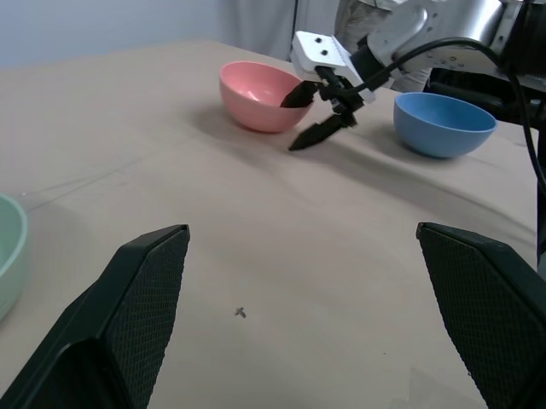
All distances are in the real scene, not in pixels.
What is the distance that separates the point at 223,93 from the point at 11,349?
1.122 feet

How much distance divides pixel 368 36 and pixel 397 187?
166 millimetres

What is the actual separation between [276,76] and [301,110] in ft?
0.329

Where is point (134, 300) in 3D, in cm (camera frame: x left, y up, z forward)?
(2.7, -1.8, 6.5)

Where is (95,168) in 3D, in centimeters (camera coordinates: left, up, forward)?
(19.3, 4.2, 36.3)

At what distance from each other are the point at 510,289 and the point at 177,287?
7.7cm

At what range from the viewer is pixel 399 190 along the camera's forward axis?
1.219 ft

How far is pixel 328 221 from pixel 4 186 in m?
0.316

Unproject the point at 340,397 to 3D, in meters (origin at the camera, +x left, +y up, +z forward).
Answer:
(-0.038, -0.108, 0.188)

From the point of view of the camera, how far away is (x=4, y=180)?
0.333 m

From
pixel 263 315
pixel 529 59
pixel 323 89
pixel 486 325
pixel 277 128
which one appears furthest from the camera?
pixel 277 128

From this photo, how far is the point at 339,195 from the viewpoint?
1.153 ft

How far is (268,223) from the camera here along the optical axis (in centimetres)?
30.7

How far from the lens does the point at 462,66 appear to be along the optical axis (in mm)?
319

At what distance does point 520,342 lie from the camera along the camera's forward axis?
2.42 inches

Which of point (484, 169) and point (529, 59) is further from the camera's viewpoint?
point (484, 169)

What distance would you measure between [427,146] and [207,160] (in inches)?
11.02

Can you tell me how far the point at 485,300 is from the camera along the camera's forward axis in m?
0.071

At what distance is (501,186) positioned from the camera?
398 millimetres

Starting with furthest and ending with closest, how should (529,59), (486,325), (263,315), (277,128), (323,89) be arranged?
1. (277,128)
2. (323,89)
3. (529,59)
4. (263,315)
5. (486,325)

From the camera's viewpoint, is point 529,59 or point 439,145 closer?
point 529,59

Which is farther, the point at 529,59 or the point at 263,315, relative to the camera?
the point at 529,59

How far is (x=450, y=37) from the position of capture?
293mm
